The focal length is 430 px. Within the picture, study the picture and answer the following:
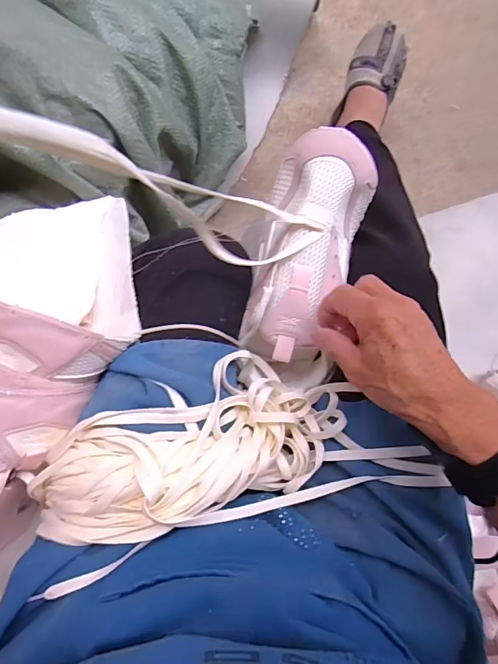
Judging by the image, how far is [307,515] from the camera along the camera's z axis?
33.6 cm

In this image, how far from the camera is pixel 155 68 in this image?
1.708 feet

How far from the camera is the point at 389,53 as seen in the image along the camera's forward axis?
63.8 cm

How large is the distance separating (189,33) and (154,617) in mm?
641

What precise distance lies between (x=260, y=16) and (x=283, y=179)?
17.94 inches

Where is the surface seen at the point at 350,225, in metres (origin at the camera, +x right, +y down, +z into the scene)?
(0.098, -0.102, 0.410)

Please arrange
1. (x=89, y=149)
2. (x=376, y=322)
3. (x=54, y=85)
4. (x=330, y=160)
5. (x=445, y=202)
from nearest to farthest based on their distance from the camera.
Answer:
(x=89, y=149) → (x=376, y=322) → (x=330, y=160) → (x=54, y=85) → (x=445, y=202)

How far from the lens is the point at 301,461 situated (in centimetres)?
35.3

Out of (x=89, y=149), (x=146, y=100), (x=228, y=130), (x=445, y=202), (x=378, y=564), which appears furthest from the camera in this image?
(x=445, y=202)

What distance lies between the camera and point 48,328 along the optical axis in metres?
0.32

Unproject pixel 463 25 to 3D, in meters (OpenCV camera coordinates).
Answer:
(0.405, -0.576, 0.803)

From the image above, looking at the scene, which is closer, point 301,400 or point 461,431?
point 461,431

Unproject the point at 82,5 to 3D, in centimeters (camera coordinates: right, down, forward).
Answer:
(-18.9, -37.2, 48.5)

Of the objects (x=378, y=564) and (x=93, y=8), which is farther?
(x=93, y=8)

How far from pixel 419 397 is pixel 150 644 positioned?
0.701 feet

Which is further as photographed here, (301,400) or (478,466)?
(301,400)

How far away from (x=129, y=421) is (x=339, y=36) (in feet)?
2.64

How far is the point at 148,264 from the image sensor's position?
1.283ft

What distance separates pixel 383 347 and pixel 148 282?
212 mm

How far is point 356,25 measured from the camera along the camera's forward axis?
78.9 centimetres

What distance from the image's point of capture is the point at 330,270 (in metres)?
0.37

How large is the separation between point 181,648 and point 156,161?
1.568ft

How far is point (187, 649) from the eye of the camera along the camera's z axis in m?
0.23
